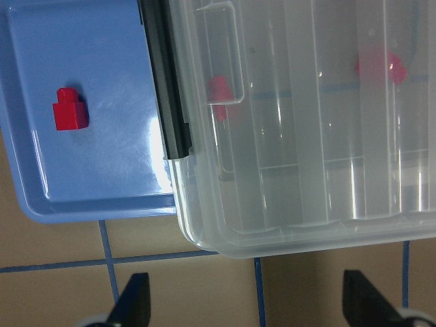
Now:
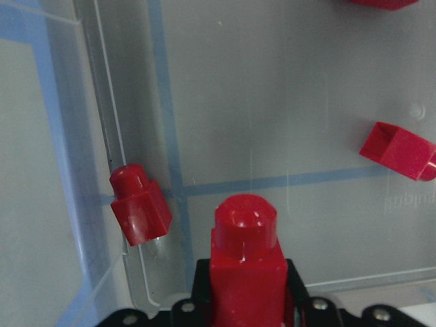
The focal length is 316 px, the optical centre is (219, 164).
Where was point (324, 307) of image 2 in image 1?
on the gripper
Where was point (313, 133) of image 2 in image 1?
[323, 60]
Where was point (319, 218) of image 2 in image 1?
[327, 116]
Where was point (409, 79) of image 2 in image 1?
[381, 26]
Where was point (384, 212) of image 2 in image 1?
[369, 112]
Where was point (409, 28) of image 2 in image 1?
out of view
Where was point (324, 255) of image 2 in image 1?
[331, 141]
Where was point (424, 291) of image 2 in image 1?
[399, 167]
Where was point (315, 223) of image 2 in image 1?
[325, 119]
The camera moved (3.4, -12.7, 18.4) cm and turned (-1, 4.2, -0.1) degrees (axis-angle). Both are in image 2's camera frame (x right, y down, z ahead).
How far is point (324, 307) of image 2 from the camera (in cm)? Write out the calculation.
Same point in image 1: it moves with the camera, so can't triangulate
Depth by eye: about 10.8 cm
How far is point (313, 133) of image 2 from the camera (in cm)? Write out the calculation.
Same point in image 1: (323, 60)
Lens distortion: small
Without the rotation = (323, 60) rotated by (1, -4.2, 0.1) degrees = (299, 56)
Parallax in y = 56 - 133 = -77 px
Pixels from centre = 56 - 164 = -108 px
Depth = (focal length * move down - pixels from centre * move ahead) / parallax = (316 * (-12.7) - (-108) * 18.4) / (-77) = (-4013.2 - (-1987.2)) / (-77) = -2026 / (-77) = 26.3 cm
